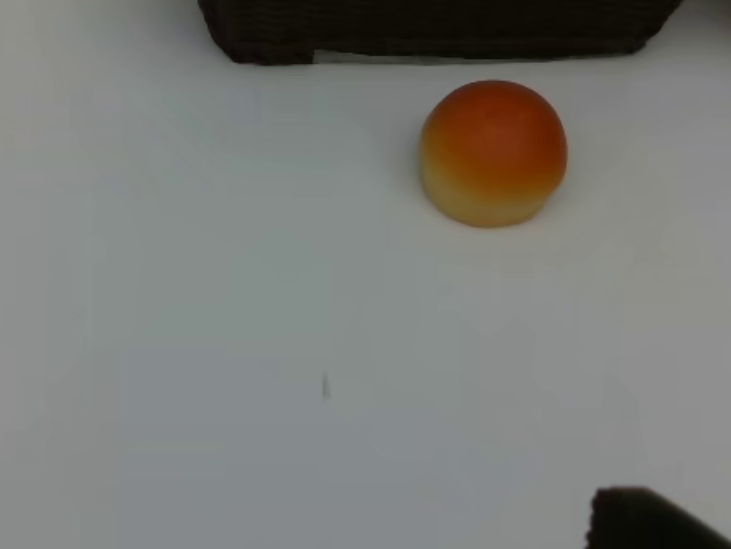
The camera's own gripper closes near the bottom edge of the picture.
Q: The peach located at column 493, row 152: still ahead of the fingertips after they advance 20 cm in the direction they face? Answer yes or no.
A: yes
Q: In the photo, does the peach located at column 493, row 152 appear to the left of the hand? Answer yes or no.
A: no
